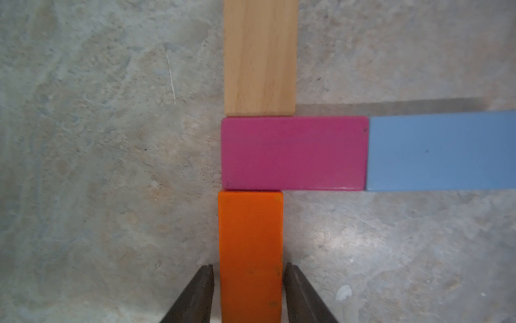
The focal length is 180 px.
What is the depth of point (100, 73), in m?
0.085
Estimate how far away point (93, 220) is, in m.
0.094
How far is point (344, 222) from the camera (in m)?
0.086
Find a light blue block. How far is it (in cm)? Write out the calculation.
Location: (454, 150)
Edges: (440, 114), (441, 189)
Apparent span = sqrt((441 - 440)**2 + (189 - 114)**2) = 75 px
True span ~ 2.9 cm
Distance = focal length * true span / apparent span = 180 * 2.9 / 75 = 7.0 cm
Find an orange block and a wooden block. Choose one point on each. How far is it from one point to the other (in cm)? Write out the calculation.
Orange block: at (250, 211), depth ~ 7.9 cm
Wooden block: at (260, 23), depth ~ 7.5 cm
Gap in the image plane ~ 7.4 cm
Depth gap = 7.9 - 7.5 = 0.4 cm
Straight-line distance = sqrt(gap in the image plane**2 + depth gap**2) = sqrt(7.4**2 + 0.4**2) = 7.4 cm
